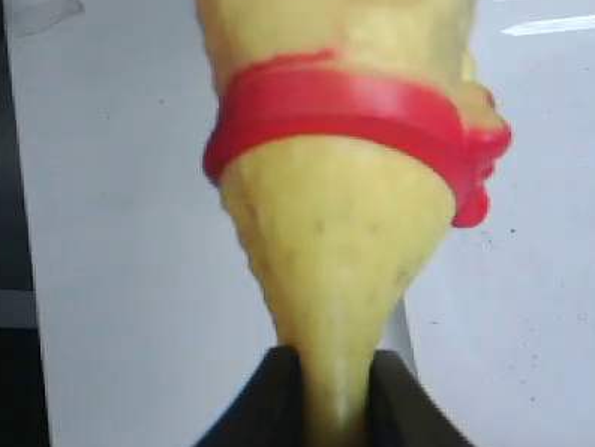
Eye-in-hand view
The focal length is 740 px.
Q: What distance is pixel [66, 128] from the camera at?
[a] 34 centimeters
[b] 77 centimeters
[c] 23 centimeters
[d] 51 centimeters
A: a
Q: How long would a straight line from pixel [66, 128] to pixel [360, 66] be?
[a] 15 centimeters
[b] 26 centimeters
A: b
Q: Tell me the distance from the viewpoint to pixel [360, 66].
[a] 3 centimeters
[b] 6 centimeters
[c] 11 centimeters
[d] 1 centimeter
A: c
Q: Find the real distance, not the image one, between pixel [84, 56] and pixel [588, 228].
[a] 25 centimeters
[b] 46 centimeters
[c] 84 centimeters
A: a
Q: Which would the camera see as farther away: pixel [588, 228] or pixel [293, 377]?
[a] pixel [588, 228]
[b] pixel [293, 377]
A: a
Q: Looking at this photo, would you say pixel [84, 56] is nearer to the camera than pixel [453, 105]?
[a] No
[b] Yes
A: a
